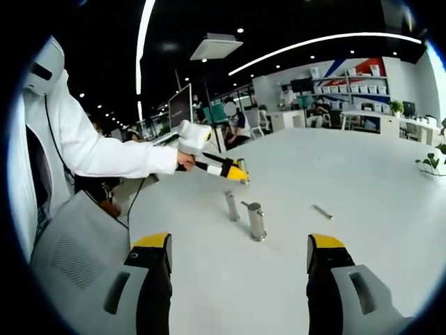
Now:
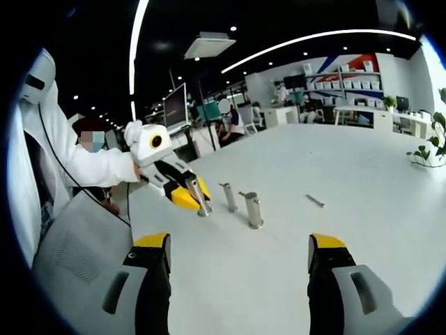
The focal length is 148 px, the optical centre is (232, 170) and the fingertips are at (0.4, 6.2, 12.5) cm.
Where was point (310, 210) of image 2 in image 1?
[316, 221]
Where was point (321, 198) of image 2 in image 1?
[328, 208]
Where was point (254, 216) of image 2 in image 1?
[256, 228]
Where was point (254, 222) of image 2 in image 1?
[257, 234]
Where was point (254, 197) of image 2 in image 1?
[258, 208]
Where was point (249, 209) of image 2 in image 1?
[252, 220]
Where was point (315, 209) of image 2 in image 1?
[322, 220]
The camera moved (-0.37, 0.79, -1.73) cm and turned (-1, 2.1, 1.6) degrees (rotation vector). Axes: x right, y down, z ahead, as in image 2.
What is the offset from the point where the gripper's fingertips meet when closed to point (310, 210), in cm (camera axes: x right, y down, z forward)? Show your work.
Same point in image 1: (316, 221)
Lens distortion: too large to triangulate
Depth ~ 24.0 cm
Right of the camera ~ 14.4 cm
Down from the camera ~ 7.4 cm
From the fingertips = (right, down, depth) - fingertips = (14.4, 7.4, 24.0) - (0.4, 6.2, 12.5) = (14.0, 1.2, 11.5) cm
Between the fingers? no
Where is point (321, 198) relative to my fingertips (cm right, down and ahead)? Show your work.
Same point in image 1: (328, 208)
Lens distortion: too large to triangulate
Depth ~ 25.7 cm
Right of the camera ~ 18.1 cm
Down from the camera ~ 5.7 cm
From the fingertips = (right, down, depth) - fingertips = (18.1, 5.7, 25.7) - (0.4, 6.2, 12.5) = (17.7, -0.5, 13.2) cm
Between the fingers? no
